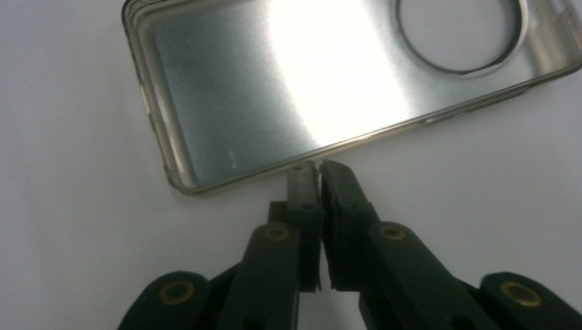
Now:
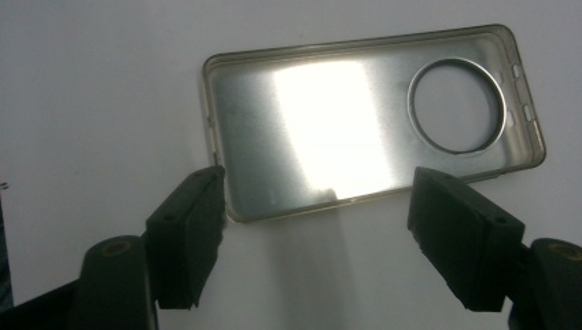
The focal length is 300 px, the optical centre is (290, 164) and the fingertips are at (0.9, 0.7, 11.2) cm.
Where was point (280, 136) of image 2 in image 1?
[237, 85]
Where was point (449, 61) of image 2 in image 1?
out of view
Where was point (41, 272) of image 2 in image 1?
out of view
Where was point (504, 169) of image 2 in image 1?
[531, 81]
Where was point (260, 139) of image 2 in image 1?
[211, 92]
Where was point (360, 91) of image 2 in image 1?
[330, 14]
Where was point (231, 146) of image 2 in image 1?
[174, 104]
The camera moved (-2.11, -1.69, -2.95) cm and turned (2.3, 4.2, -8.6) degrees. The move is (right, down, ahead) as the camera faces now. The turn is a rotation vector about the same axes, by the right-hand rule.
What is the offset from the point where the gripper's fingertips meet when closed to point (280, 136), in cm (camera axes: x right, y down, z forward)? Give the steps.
In image 1: (237, 85)
Lens distortion: small
Without the rotation = (237, 85) rotated by (-2.3, -4.2, 8.6) degrees = (226, 88)
Parallax in x = 226 − 280 = -54 px
Pixels from centre = 226 − 290 = -64 px
Depth = (focal length × move right − pixels from centre × move ahead) ÷ parallax = (300 × (-2.11) − (-64) × (-2.95)) ÷ (-54) = (-633 − 188.8) ÷ (-54) = -821.8 ÷ (-54) = 15.2 cm
Right of the camera = (x − centre x) × depth ÷ focal length = (280 − 290) × 15.2 ÷ 300 = -0.5 cm
Down from the camera = (y − centre y) × depth ÷ focal length = (136 − 164) × 15.2 ÷ 300 = -1.4 cm
From the fingertips = (right, down, depth) − fingertips = (-0.5, -1.4, 15.2) − (0.9, 0.7, 11.2) = (-1.4, -2.1, 4.0) cm
If I closed now, would that point be between the fingertips? no
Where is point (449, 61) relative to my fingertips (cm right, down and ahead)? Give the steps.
In image 1: out of view, so can't triangulate
Estimated depth ≈ 16.6 cm
Right of the camera = (x − centre x) × depth ÷ focal length = (449 − 290) × 16.6 ÷ 300 = 8.8 cm
Down from the camera = (y − centre y) × depth ÷ focal length = (61 − 164) × 16.6 ÷ 300 = -5.7 cm
From the fingertips = (right, down, depth) − fingertips = (8.8, -5.7, 16.6) − (0.9, 0.7, 11.2) = (7.9, -6.4, 5.4) cm
If I closed now, would that point be between the fingertips? no
